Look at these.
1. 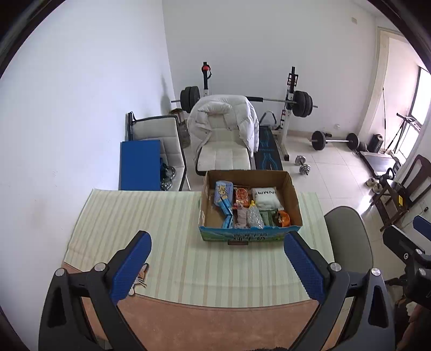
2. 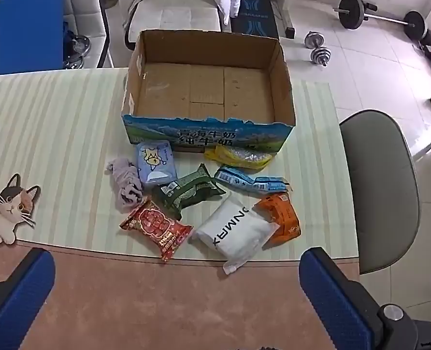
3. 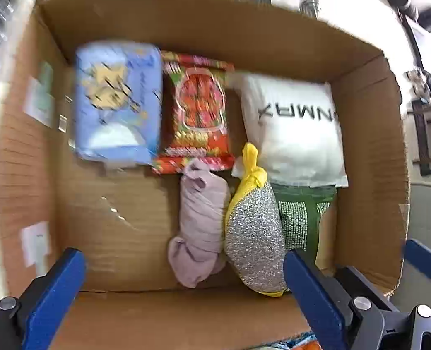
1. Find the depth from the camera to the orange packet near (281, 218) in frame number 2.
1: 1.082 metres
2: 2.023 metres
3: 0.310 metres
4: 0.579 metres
4: 0.579 metres
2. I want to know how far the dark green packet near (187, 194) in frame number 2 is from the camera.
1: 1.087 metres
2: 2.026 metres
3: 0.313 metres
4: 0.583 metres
4: 0.583 metres
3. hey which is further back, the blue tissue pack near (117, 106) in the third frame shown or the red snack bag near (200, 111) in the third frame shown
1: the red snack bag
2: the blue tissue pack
1: the red snack bag
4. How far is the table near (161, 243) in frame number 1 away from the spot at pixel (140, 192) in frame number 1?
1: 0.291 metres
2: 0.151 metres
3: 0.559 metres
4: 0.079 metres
1: 0.291 metres
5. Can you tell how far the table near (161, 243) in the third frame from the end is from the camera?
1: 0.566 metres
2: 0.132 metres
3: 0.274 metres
1: 0.566 metres
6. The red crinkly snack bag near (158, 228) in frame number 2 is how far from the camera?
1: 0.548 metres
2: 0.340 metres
1: 0.548 metres
